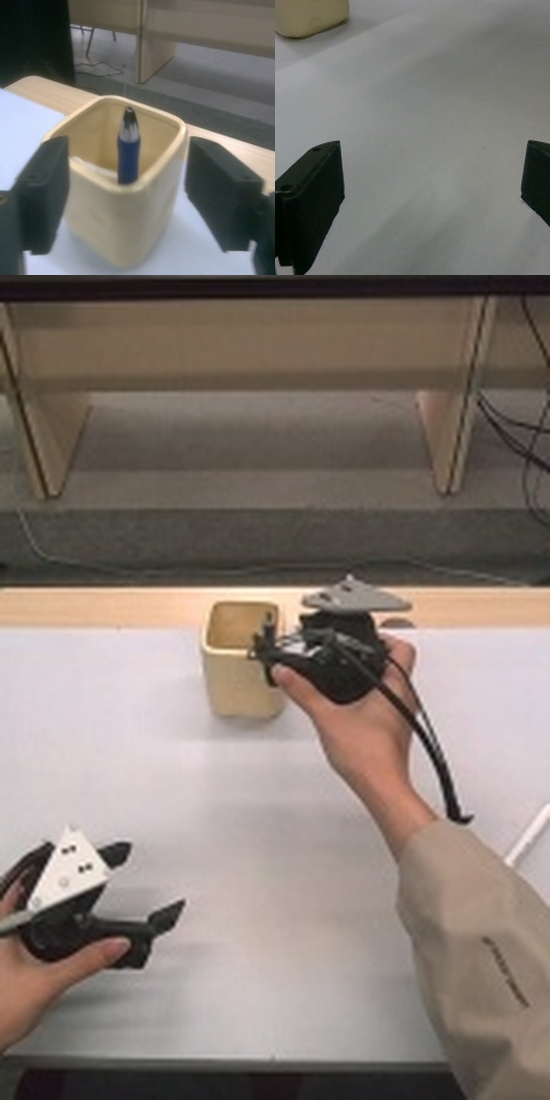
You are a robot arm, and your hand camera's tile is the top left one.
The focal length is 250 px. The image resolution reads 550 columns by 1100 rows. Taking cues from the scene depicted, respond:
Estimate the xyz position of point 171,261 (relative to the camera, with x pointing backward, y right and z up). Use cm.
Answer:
(-22.1, 2.9, -10.8)

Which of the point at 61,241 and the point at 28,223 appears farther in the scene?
the point at 61,241

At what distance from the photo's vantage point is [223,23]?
1363 millimetres

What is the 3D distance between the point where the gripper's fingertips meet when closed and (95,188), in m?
0.043

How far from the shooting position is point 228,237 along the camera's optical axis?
0.251 ft

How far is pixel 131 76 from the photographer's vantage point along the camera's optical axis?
6.211 feet

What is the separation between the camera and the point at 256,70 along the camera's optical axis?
2019 mm

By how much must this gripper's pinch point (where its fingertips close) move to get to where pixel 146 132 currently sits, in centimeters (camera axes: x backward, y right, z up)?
(-9.6, 1.2, 1.1)

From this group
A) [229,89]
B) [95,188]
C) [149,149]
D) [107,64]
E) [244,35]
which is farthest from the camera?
[107,64]

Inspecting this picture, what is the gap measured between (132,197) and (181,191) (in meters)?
0.149

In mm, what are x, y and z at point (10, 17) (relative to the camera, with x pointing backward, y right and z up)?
(-1115, -602, 572)

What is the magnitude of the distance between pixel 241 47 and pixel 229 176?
1.508 m

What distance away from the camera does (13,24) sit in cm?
113.6

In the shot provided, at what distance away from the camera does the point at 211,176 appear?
0.085 metres

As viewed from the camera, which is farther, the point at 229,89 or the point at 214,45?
the point at 229,89

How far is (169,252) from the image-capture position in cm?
22.7

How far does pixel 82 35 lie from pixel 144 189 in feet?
8.515

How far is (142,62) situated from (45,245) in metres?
1.704

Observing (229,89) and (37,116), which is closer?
(37,116)

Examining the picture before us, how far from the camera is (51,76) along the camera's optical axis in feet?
4.456

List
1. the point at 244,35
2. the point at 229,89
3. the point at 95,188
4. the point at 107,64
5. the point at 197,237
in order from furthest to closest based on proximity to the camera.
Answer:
the point at 107,64, the point at 229,89, the point at 244,35, the point at 197,237, the point at 95,188

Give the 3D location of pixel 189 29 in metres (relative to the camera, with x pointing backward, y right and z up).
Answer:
(-1.449, 0.289, 0.612)

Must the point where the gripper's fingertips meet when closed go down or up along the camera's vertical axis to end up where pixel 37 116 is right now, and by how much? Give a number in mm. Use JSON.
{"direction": "up", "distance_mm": 40}

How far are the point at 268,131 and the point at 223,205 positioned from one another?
5.086ft

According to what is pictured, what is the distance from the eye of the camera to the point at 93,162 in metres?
0.230

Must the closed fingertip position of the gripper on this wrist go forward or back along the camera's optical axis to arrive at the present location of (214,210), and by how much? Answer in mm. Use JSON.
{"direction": "back", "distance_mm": 30}

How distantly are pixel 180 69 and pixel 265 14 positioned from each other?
30.93 inches
